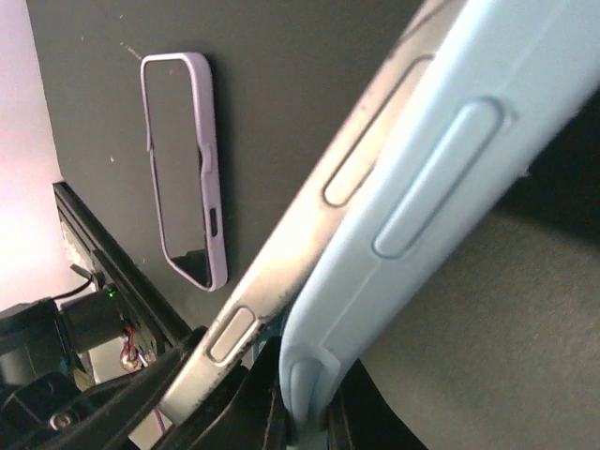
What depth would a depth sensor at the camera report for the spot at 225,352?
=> 0.069 m.
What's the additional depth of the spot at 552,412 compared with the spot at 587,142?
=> 0.024 m.
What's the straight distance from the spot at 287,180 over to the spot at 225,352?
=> 0.123 m.
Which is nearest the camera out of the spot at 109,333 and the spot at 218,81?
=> The spot at 218,81.
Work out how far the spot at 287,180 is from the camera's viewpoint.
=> 0.182 m.
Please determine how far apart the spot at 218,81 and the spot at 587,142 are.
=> 0.171 m.
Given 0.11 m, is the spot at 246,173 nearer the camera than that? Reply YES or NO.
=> NO.
